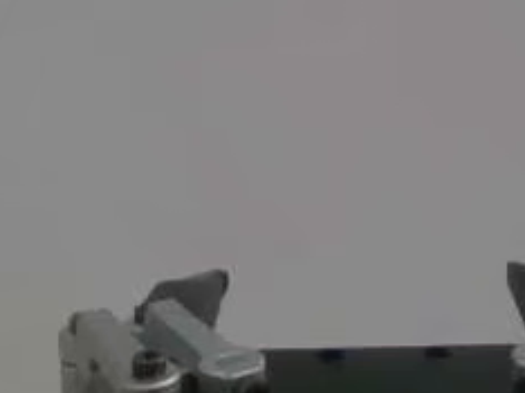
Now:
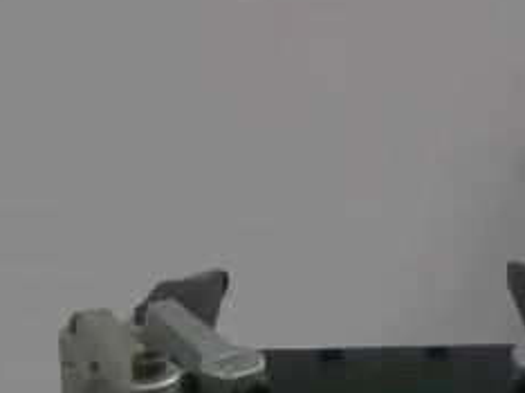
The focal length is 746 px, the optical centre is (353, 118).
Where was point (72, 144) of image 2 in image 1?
[247, 211]
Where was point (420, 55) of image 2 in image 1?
out of view
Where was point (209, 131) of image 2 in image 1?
[368, 199]
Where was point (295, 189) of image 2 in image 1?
[446, 254]
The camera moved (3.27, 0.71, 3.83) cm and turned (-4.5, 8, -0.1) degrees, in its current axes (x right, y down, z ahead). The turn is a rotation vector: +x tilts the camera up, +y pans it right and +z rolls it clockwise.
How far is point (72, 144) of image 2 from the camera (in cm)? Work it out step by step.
Match in image 1: (247, 211)
Lens distortion: small
With the camera's turn undone = (247, 211) rotated by (4.5, -8, 0.1) degrees = (139, 153)
Parallax in x = 139 − 72 = 67 px
Pixels from centre = 139 − 353 = -214 px
Depth = (focal length × move right − pixels from centre × move ahead) ÷ parallax = (746 × 3.27 − (-214) × 3.83) ÷ 67 = (2439.42 − (-819.62)) ÷ 67 = 3259.04 ÷ 67 = 48.6 cm
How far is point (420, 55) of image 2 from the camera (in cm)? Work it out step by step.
Match in image 1: out of view, so can't triangulate
Depth ≈ 56.3 cm
